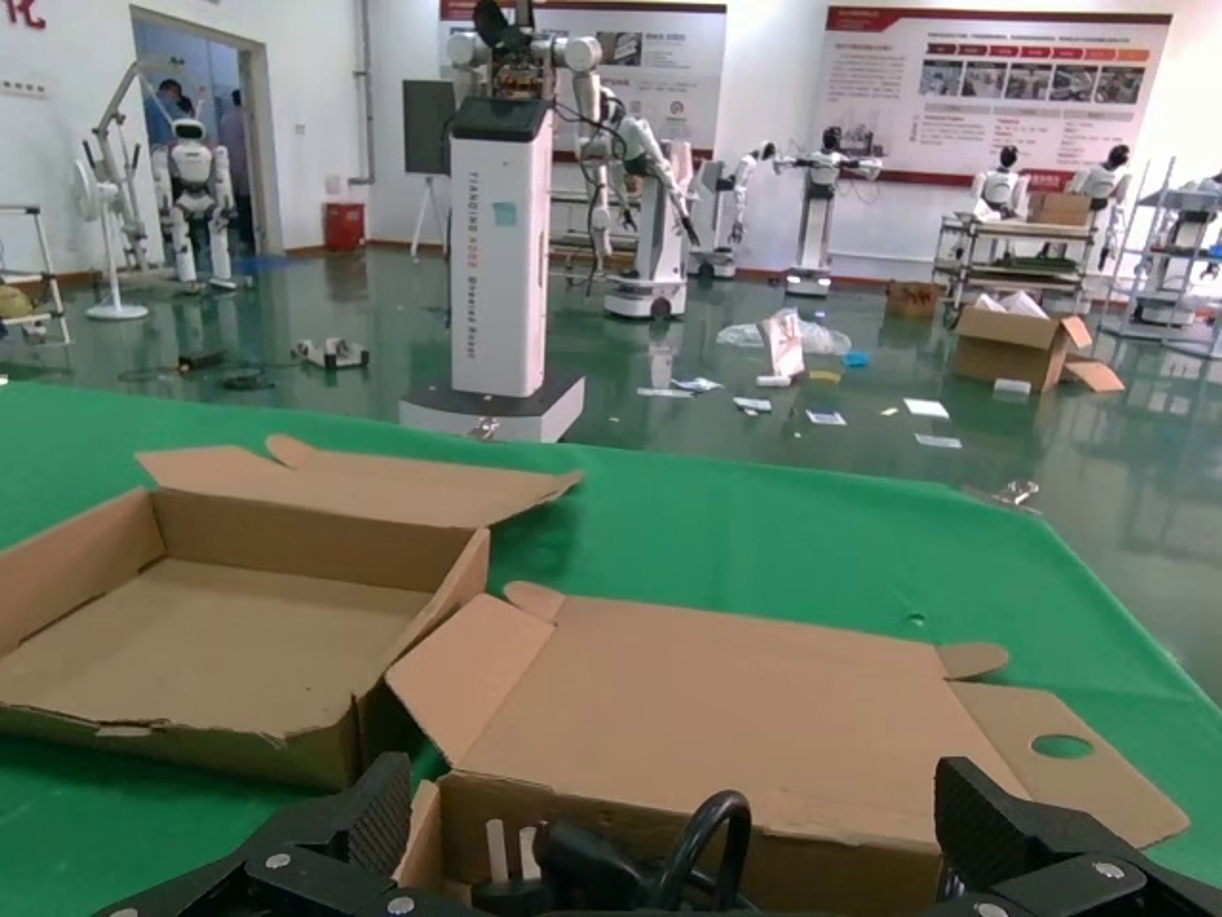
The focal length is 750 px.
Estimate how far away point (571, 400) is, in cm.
286.3
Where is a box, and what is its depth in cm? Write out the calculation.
Location: (596, 711)
Edge pixels: (427, 733), (1143, 778)
Size in the image = sqrt((1143 - 427)^2 + (778 - 733)^2) = 717 px
Actual size ≈ 30.1 cm
Depth = focal length * actual size / size in the image = 750 * 30.1 / 717 = 31.5 cm
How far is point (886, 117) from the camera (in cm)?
641.0
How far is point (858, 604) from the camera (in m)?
0.521
